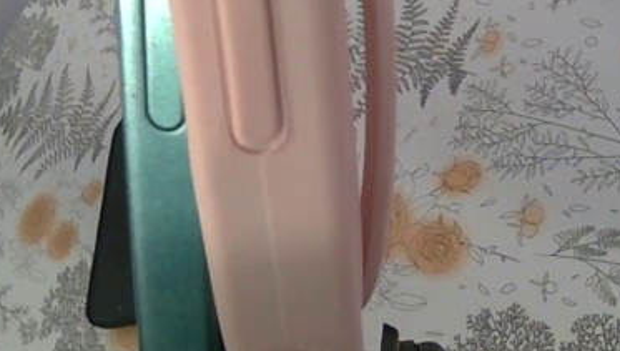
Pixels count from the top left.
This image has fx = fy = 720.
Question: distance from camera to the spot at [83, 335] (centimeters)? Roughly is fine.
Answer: about 48 cm

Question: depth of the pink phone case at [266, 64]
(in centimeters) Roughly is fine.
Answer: about 5 cm

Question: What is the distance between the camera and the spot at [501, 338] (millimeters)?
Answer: about 330 mm

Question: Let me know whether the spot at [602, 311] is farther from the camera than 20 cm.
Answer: yes

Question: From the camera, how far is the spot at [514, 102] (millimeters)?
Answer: about 371 mm

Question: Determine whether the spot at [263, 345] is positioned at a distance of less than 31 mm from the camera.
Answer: no

